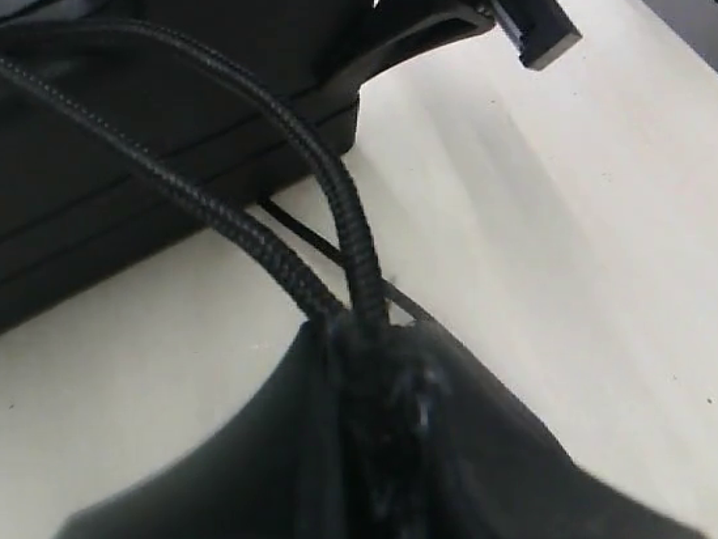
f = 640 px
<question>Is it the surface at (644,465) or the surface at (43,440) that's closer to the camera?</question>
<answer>The surface at (644,465)</answer>
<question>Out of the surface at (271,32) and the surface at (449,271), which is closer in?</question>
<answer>The surface at (271,32)</answer>
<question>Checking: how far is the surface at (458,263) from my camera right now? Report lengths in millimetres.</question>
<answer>325 mm</answer>
